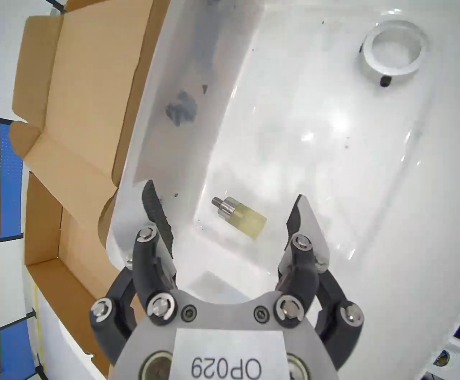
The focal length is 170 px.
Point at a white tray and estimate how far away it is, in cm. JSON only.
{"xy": [322, 161], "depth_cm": 15.9}
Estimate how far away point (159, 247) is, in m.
0.084
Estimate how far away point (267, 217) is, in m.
0.182
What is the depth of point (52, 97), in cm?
26.7
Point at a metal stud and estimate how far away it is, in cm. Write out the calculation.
Location: (240, 215)
Opposite edges: (212, 199), (261, 229)
Span in pixels = √((261 - 212)² + (229 - 199)²) = 57 px
True span ≈ 6.4 cm
Distance from the camera = focal length × true span / span in pixels = 170 × 6.4 / 57 = 19.1 cm
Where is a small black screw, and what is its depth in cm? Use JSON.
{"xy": [385, 81], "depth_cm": 13.1}
